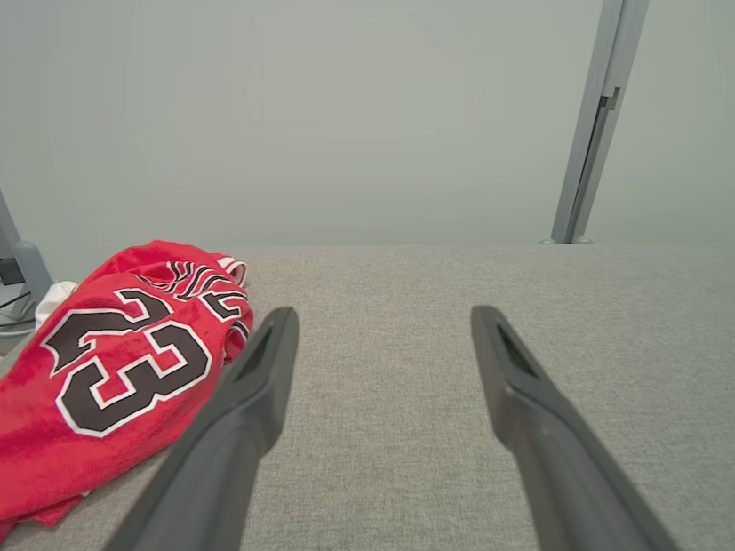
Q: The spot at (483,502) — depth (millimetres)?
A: Depth: 216 millimetres.
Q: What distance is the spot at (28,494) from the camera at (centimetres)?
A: Looks like 21.4 centimetres.
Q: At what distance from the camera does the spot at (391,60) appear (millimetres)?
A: Depth: 654 millimetres.
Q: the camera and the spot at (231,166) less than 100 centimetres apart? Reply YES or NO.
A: YES
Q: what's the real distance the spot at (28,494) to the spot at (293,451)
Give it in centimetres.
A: That's roughly 12.9 centimetres.
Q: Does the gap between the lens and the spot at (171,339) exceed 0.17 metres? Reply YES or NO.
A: YES
